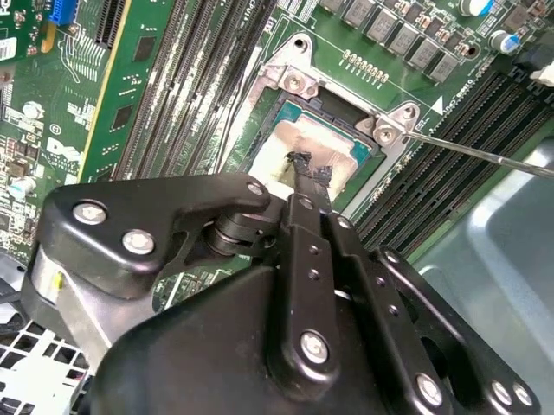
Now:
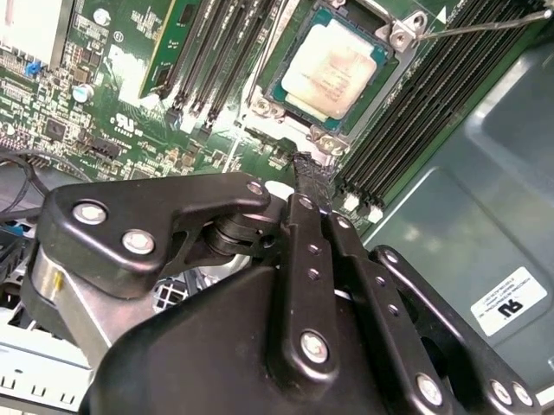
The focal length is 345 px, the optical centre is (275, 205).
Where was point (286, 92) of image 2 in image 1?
hidden
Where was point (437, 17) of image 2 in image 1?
[432, 108]
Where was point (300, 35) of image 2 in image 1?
[265, 130]
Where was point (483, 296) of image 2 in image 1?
out of view
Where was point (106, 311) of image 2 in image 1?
on the gripper
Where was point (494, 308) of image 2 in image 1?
out of view
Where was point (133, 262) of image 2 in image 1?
on the gripper
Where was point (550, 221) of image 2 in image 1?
out of view
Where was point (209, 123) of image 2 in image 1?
hidden
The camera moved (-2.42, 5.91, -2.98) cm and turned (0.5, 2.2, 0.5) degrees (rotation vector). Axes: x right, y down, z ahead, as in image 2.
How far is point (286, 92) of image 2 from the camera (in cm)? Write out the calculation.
Match in image 1: hidden, so can't triangulate
Estimated depth ≈ 19.9 cm
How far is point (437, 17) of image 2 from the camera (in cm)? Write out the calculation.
Match in image 1: (432, 108)
Lens distortion: small
Corrected for the turn = (432, 108) rotated by (-0.5, -2.2, -0.5) degrees = (415, 112)
Disparity in y = 112 - 17 = 95 px
Pixels from centre = 112 - 205 = -93 px
Depth = (focal length * move down - pixels from centre * move ahead) / disparity = (345 * 5.91 - (-93) * (-2.98)) / 95 = (2038.95 - 277.14) / 95 = 1761.81 / 95 = 18.5 cm
